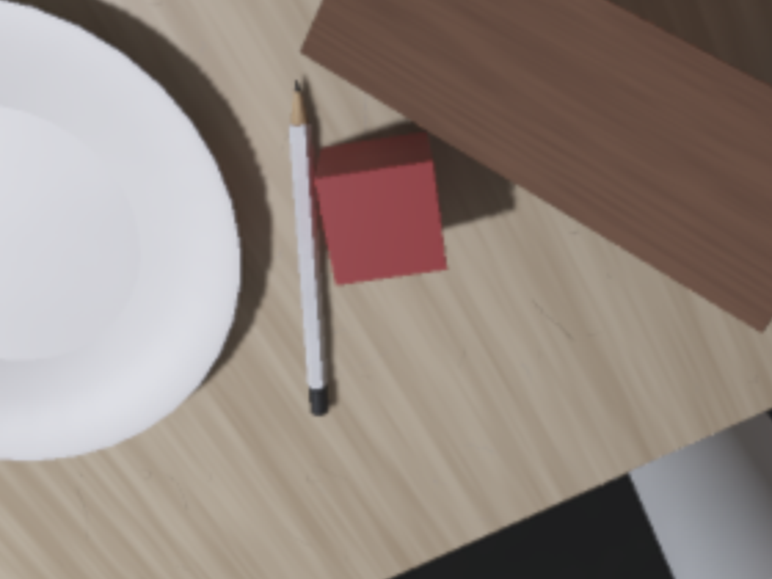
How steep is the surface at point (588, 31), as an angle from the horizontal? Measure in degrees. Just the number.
29

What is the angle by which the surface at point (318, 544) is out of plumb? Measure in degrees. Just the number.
90

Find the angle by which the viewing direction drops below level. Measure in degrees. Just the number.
66

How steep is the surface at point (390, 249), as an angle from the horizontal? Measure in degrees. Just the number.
0

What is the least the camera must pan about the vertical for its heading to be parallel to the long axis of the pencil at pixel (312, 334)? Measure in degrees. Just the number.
0

